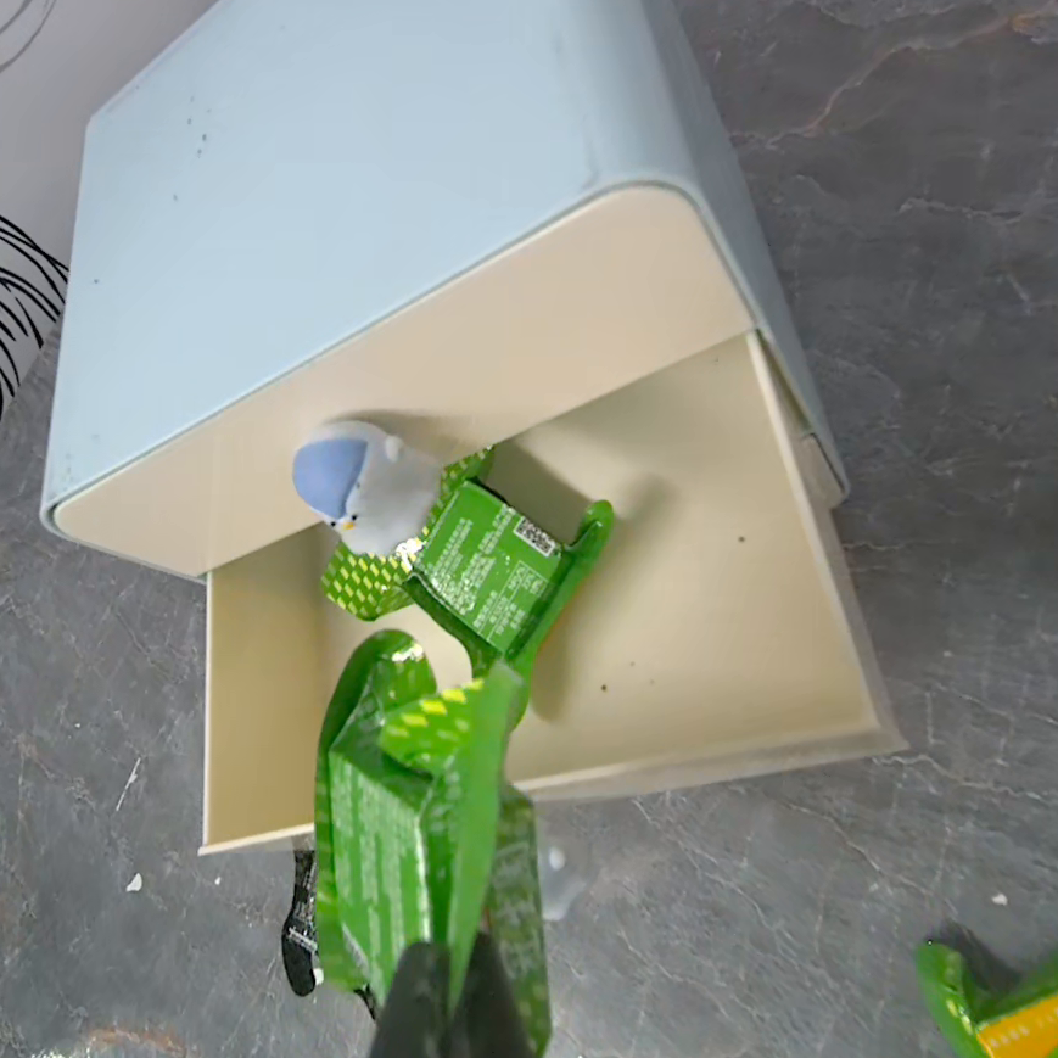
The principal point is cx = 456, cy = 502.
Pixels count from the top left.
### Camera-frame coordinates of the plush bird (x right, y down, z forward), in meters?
[-0.017, -0.005, 0.170]

